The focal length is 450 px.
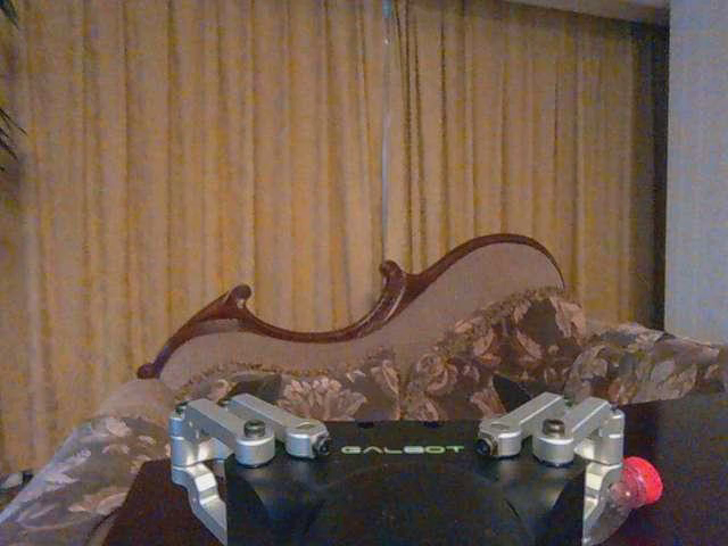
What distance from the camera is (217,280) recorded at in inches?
79.91

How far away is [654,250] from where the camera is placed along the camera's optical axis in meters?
2.64

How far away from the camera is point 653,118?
2.60 meters

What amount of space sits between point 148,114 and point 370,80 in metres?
1.02

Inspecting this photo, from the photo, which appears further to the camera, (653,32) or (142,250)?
(653,32)

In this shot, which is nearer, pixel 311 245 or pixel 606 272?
pixel 311 245

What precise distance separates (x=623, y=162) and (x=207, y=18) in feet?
7.68

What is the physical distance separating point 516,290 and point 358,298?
0.76 meters

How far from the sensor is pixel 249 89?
6.594 ft

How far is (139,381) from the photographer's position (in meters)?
1.44

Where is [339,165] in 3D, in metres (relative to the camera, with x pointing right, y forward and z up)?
(-0.121, 2.135, 0.541)

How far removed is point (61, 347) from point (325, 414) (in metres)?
1.28

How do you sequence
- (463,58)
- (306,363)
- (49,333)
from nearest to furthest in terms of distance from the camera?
1. (306,363)
2. (49,333)
3. (463,58)

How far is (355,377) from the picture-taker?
1440 millimetres

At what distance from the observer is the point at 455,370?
4.825 ft

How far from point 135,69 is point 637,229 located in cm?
275.0

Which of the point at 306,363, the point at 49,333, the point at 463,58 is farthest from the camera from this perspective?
the point at 463,58

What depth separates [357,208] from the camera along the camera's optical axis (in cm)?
215.3

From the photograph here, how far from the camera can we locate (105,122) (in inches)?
73.33

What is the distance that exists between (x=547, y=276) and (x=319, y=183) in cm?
110.6

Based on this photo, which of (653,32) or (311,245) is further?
(653,32)

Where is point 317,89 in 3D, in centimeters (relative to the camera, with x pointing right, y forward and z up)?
(-22.1, 209.5, 89.1)

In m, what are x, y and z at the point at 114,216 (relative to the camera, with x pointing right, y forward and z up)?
(-1.068, 1.896, 0.265)
